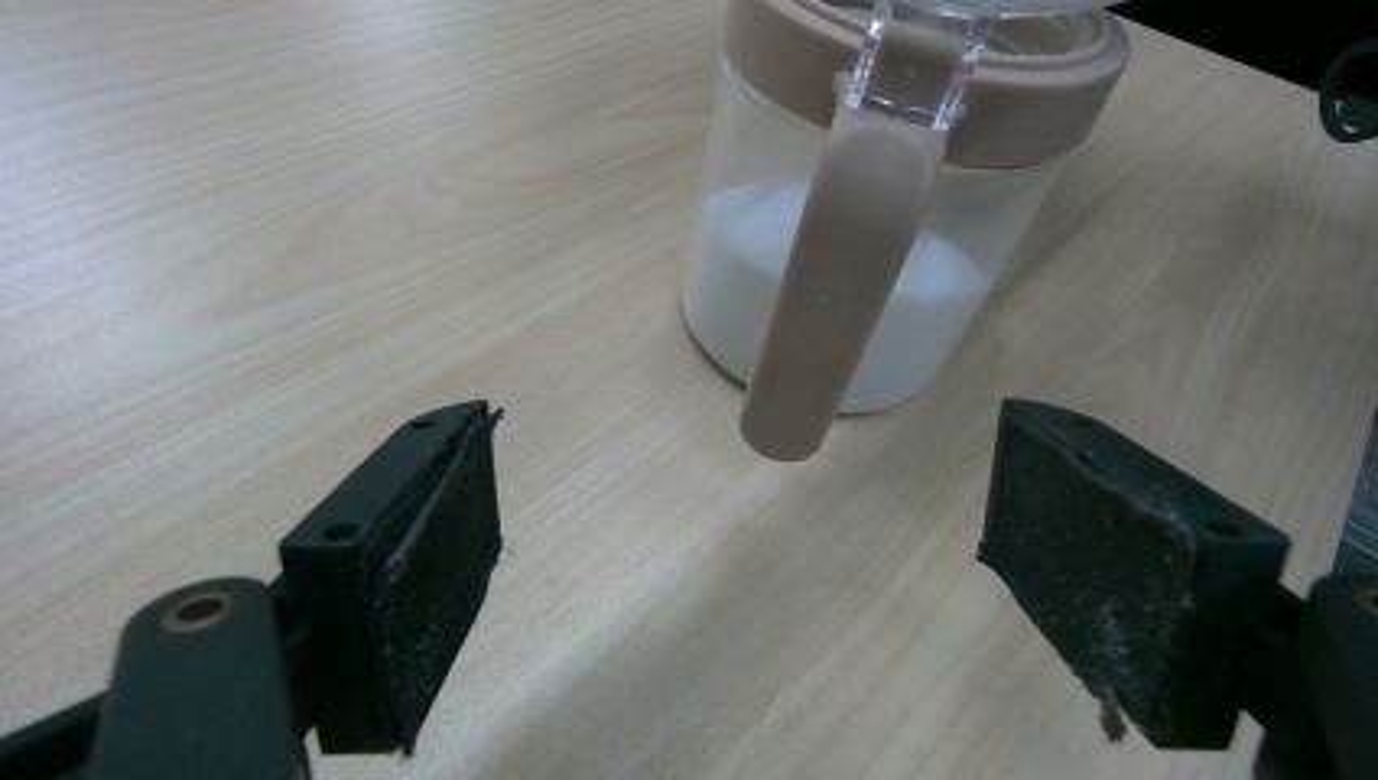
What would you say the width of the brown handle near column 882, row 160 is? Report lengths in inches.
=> approx. 0.7 in
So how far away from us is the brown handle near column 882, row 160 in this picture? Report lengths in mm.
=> approx. 106 mm
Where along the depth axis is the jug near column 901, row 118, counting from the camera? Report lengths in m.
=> approx. 0.107 m
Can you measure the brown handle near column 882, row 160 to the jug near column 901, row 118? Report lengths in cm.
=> approx. 0.8 cm
